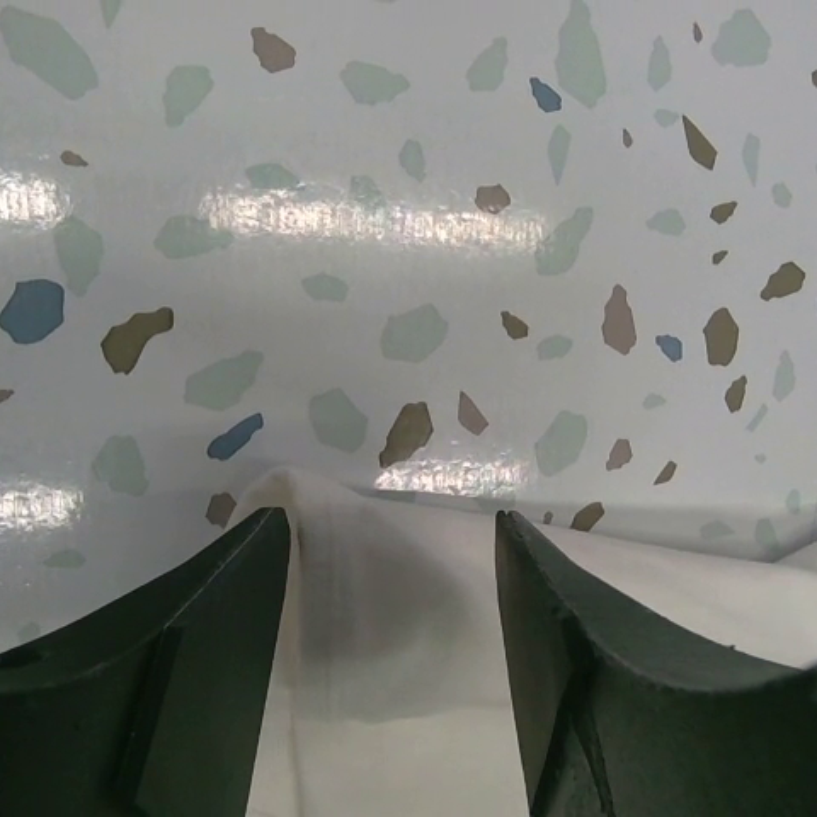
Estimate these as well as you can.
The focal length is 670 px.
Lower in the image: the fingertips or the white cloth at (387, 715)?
The white cloth at (387, 715)
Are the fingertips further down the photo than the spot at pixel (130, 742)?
No
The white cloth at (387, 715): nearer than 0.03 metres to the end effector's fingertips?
No
